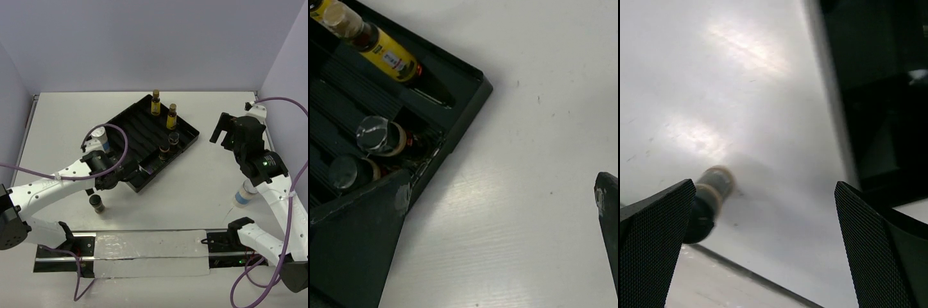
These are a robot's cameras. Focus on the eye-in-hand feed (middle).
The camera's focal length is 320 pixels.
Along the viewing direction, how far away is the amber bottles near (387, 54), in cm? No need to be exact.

41 cm from the camera.

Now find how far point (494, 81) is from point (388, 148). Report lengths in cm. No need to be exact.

Estimated: 17 cm.

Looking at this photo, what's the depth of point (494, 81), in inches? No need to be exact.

The camera is 17 in from point (494, 81).

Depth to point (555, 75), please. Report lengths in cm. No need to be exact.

The camera is 41 cm from point (555, 75).

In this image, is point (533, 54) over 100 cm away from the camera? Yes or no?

No

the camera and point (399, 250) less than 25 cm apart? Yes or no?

No

